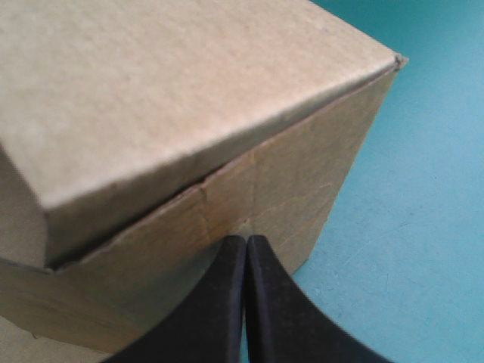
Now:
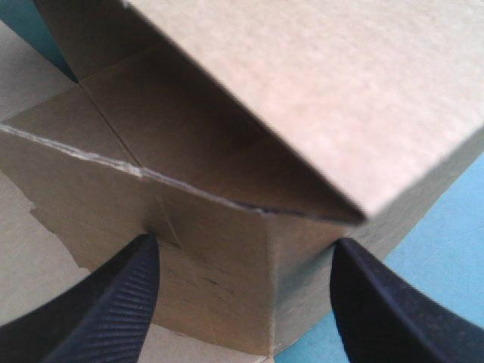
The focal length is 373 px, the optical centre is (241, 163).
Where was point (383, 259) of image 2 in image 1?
[306, 260]
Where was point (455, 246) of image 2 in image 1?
[376, 245]
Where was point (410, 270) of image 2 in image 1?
[331, 270]
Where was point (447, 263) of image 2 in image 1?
[367, 262]
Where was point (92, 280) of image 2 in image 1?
on the gripper
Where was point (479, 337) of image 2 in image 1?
on the gripper
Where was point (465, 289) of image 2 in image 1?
[384, 287]
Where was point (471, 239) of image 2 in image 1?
[392, 238]
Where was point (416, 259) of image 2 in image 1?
[338, 260]
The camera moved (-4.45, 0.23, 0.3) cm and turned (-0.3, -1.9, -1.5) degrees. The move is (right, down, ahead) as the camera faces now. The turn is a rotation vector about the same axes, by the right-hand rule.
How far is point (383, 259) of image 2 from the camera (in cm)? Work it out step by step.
In image 1: (306, 260)
Lens distortion: small
Corrected for the turn = (306, 260) rotated by (0.3, 1.9, 1.5) degrees = (316, 260)
Parallax in x = 316 - 383 = -67 px
Pixels from centre = 316 - 241 = 75 px
Depth = (focal length · move right - pixels from centre · move ahead) / parallax = (373 · (-4.45) - 75 · 0.3) / (-67) = (-1659.85 - 22.5) / (-67) = -1682.35 / (-67) = 25.1 cm
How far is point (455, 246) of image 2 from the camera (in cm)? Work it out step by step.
In image 1: (376, 245)
Lens distortion: small
Corrected for the turn = (376, 245) rotated by (0.3, 1.9, 1.5) degrees = (388, 248)
Parallax in x = 388 - 455 = -67 px
Pixels from centre = 388 - 241 = 147 px
Depth = (focal length · move right - pixels from centre · move ahead) / parallax = (373 · (-4.45) - 147 · 0.3) / (-67) = (-1659.85 - 44.1) / (-67) = -1703.95 / (-67) = 25.4 cm
